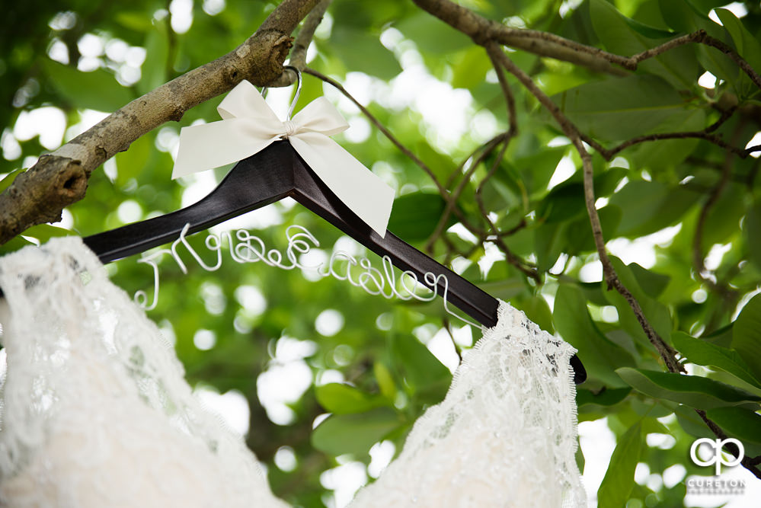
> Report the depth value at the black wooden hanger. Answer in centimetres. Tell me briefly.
Estimated at 50 centimetres.
